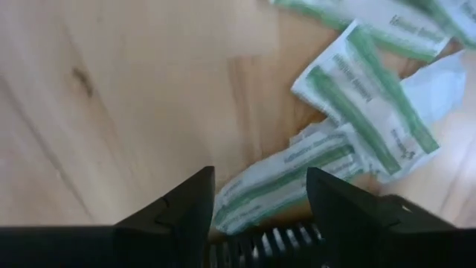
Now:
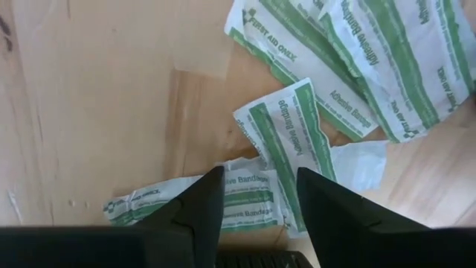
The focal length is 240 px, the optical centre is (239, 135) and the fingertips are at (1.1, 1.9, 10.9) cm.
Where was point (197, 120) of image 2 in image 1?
[262, 100]
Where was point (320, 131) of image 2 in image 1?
[385, 69]
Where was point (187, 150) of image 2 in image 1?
[260, 131]
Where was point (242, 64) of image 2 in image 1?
[290, 28]
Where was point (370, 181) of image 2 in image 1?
[452, 100]
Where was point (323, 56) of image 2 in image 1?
out of view
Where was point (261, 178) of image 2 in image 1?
[336, 135]
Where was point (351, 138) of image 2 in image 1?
[424, 60]
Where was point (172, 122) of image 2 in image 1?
[241, 109]
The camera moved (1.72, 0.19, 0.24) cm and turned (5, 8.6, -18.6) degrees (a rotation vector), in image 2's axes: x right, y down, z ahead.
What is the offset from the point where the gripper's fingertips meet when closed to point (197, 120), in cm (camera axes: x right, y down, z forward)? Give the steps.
Same point in image 1: (262, 100)
Lens distortion: small
With the camera's turn undone = (262, 100) rotated by (-5, -8.6, 18.6) degrees = (233, 124)
Parallax in x = 233 − 197 = 36 px
Pixels from centre = 233 − 239 = -6 px
Depth = (focal length × move right − pixels from centre × move ahead) / parallax = (240 × 1.72 − (-6) × 0.24) / 36 = (412.8 − (-1.44)) / 36 = 414.24 / 36 = 11.5 cm
Right of the camera = (x − centre x) × depth / focal length = (197 − 239) × 11.5 / 240 = -2.0 cm
Down from the camera = (y − centre y) × depth / focal length = (120 − 135) × 11.5 / 240 = -0.7 cm
Offset = (right, down, depth) − fingertips = (-2.0, -0.7, 11.5) − (1.1, 1.9, 10.9) = (-3.1, -2.6, 0.6) cm
Between the fingers? no
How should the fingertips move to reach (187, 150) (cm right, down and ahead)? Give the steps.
Same point in image 1: (260, 131)
Lens distortion: small
With the camera's turn undone = (260, 131) rotated by (-5, -8.6, 18.6) degrees = (221, 153)
Parallax in x = 221 − 187 = 34 px
Pixels from centre = 221 − 239 = -18 px
Depth = (focal length × move right − pixels from centre × move ahead) / parallax = (240 × 1.72 − (-18) × 0.24) / 34 = (412.8 − (-4.32)) / 34 = 417.12 / 34 = 12.3 cm
Right of the camera = (x − centre x) × depth / focal length = (187 − 239) × 12.3 / 240 = -2.7 cm
Down from the camera = (y − centre y) × depth / focal length = (150 − 135) × 12.3 / 240 = 0.8 cm
Offset = (right, down, depth) − fingertips = (-2.7, 0.8, 12.3) − (1.1, 1.9, 10.9) = (-3.8, -1.1, 1.4) cm
Between the fingers? no
